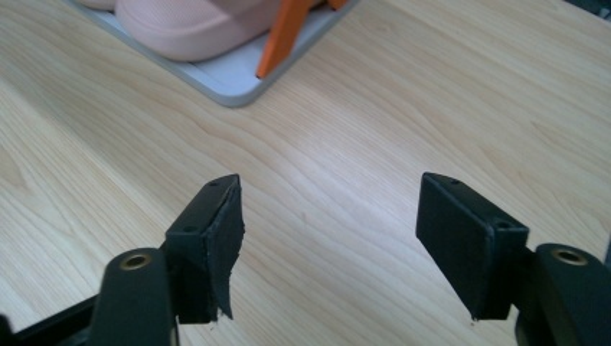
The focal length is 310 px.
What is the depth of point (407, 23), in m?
0.306
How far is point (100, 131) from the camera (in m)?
0.227
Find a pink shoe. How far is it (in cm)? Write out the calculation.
Pixel: (189, 30)
Edges: (127, 30), (264, 30)
Apparent span = 264 - 127 = 137 px
Physical span ~ 10.2 cm
Depth = focal length * physical span / apparent span = 310 * 10.2 / 137 = 23.1 cm
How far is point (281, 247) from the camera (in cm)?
20.2
